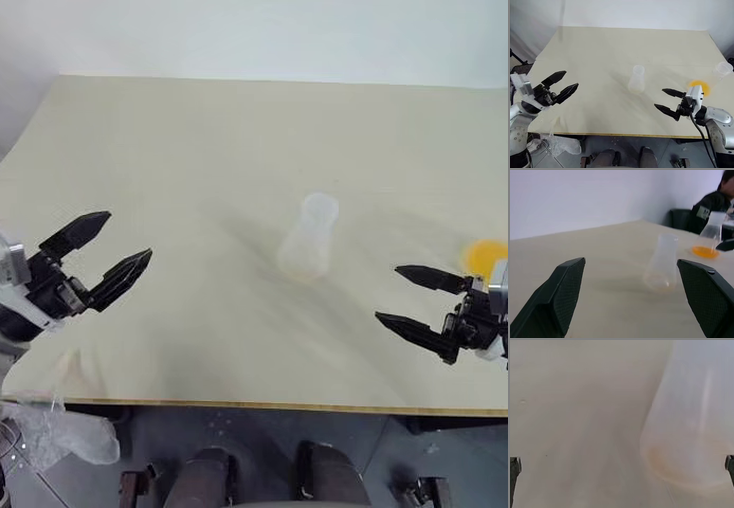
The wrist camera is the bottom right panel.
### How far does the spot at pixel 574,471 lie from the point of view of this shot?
246mm.

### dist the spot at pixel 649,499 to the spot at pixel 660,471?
29mm.

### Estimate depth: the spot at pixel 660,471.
242mm.

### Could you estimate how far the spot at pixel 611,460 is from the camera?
256mm.

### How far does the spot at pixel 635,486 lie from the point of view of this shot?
231mm.

